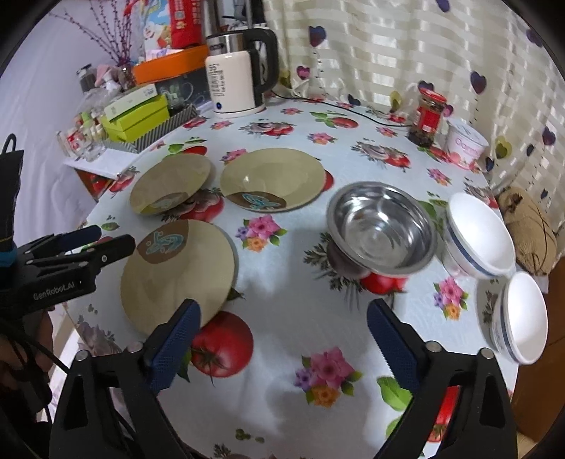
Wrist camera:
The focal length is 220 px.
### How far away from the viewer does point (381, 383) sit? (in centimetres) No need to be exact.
The depth is 15cm.

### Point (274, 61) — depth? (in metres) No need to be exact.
Somewhere near 0.36m.

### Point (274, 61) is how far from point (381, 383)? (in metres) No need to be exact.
Close to 0.58m.

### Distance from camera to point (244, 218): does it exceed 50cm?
Nope

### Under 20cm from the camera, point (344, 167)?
Nope

